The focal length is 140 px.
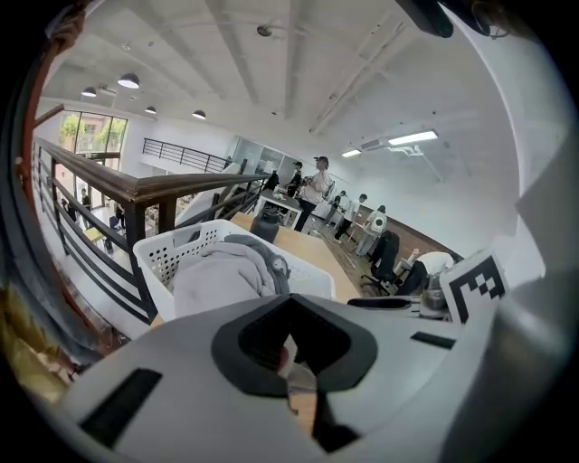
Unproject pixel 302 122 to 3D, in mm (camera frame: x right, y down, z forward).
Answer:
(566, -4315, 4630)

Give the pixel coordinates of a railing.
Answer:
[136, 195]

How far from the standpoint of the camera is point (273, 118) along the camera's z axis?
14.989 feet

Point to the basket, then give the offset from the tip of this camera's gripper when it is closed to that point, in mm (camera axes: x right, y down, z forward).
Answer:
(166, 263), offset (-283, 23, 135)

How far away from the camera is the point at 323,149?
5183 mm

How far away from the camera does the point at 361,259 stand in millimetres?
3405

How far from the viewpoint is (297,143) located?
5.087 meters

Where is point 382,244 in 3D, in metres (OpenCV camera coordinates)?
(1.526, 0.239, 1.966)

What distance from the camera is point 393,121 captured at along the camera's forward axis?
2142 mm

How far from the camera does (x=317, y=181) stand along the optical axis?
85.87 inches

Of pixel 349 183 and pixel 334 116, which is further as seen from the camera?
pixel 349 183

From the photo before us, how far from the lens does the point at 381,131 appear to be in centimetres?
280.1

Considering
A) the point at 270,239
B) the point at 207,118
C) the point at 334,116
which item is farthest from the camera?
the point at 207,118

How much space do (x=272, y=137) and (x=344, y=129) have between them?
9.125 feet

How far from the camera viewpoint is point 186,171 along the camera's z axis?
4.966m

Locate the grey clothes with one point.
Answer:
(223, 277)

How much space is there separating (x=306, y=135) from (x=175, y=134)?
18.708ft

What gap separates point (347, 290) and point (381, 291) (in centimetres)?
214.8

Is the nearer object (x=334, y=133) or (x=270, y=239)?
(x=270, y=239)

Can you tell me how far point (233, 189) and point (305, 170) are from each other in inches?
122.20
